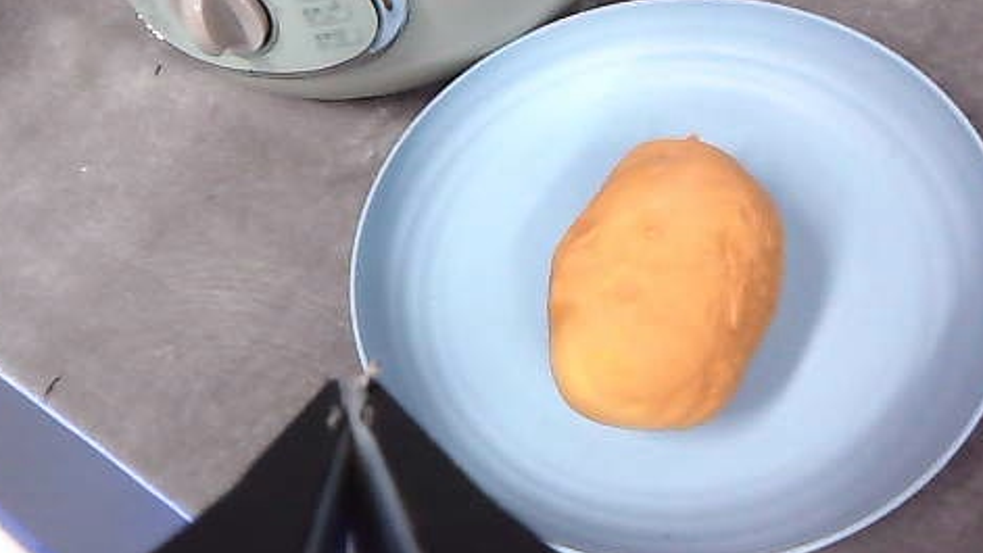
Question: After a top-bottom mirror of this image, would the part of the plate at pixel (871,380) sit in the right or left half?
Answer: Right.

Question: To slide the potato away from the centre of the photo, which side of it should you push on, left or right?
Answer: Left.

